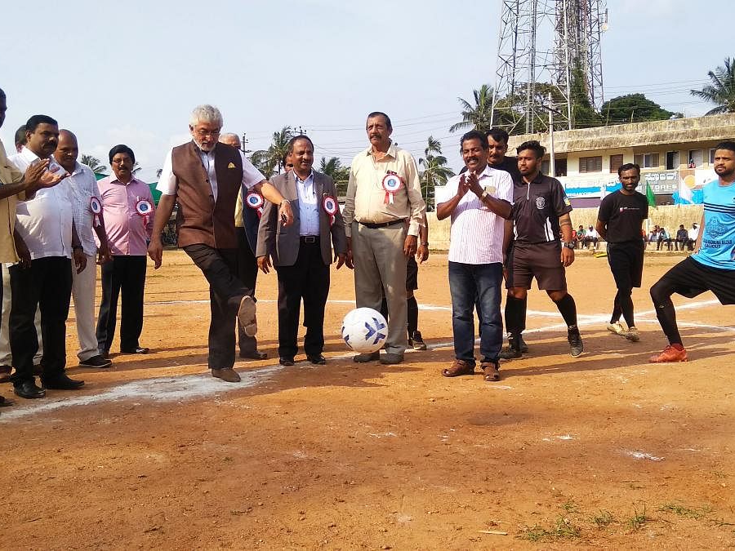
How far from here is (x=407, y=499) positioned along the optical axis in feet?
10.7

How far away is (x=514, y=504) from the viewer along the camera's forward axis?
10.6 ft

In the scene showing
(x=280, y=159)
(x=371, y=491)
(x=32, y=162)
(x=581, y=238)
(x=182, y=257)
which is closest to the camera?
(x=371, y=491)

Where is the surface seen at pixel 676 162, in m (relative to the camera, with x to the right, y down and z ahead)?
(19.63, -7.16, 47.55)

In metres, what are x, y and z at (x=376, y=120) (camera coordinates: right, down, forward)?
(0.08, -1.45, 6.91)

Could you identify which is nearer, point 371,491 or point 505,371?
point 371,491

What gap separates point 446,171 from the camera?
209ft

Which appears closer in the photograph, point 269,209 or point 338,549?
point 338,549

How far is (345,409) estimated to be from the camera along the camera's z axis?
499 centimetres

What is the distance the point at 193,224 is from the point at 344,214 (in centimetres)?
171

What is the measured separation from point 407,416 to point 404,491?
1.43 metres

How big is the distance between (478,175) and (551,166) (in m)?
42.2

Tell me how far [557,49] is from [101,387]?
58.1m

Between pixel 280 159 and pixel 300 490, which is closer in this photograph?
pixel 300 490

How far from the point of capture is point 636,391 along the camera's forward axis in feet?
18.4

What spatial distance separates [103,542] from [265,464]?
1084 millimetres

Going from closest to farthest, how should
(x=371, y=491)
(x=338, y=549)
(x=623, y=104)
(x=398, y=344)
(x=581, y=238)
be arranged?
(x=338, y=549) < (x=371, y=491) < (x=398, y=344) < (x=581, y=238) < (x=623, y=104)

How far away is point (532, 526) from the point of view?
9.77ft

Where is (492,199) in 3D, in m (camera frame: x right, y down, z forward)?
(1.02, -0.62, 6.07)

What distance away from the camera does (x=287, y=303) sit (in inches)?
272

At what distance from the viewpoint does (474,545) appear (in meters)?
2.81

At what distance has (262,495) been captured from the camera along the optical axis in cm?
335

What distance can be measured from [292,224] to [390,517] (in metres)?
4.05
